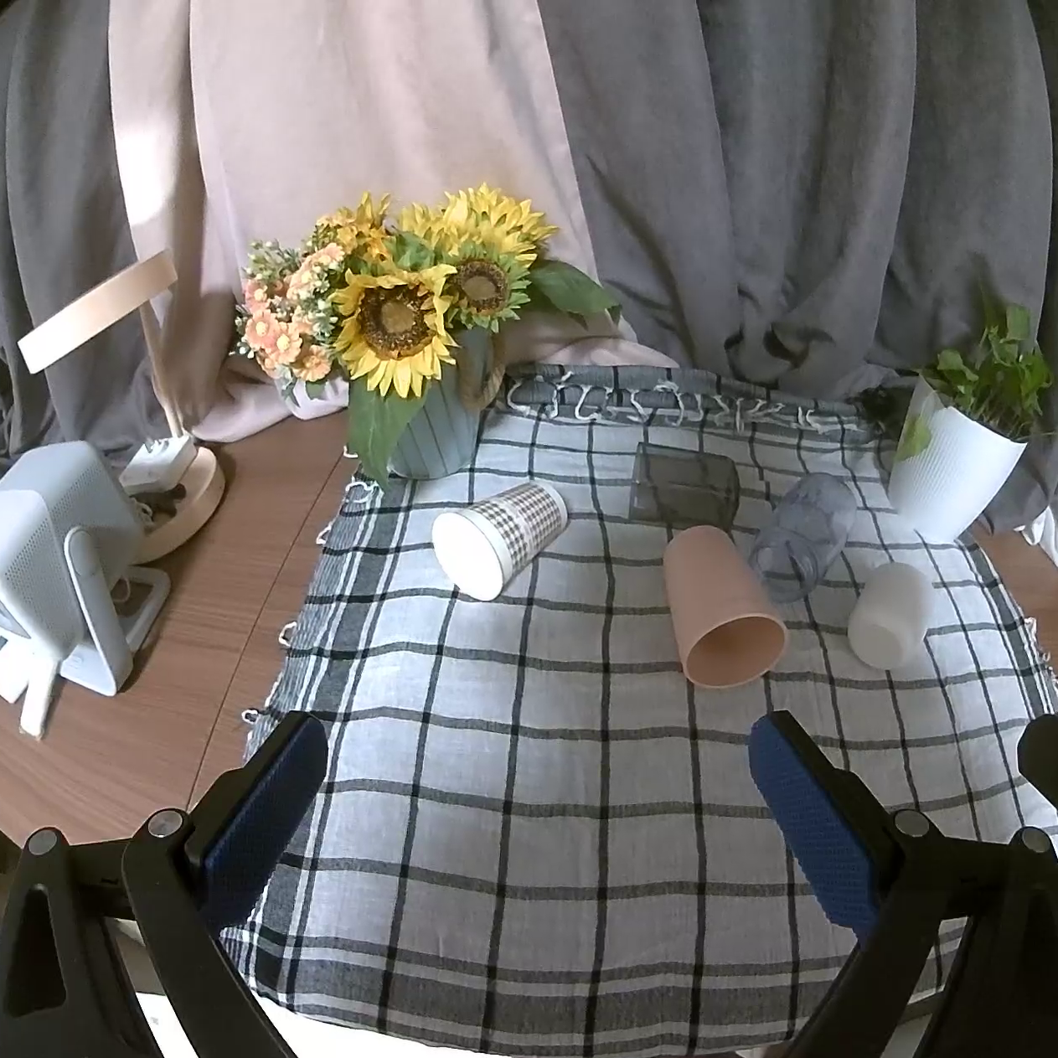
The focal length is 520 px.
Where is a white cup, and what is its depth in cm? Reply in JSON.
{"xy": [892, 616], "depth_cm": 31.8}
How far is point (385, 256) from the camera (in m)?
0.296
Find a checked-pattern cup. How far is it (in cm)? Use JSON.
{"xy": [503, 537], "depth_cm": 37.2}
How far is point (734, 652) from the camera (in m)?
0.351
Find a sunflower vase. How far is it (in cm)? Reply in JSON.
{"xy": [431, 436], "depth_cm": 46.4}
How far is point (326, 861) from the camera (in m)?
0.266
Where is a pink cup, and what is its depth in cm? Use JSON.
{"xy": [720, 612], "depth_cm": 30.6}
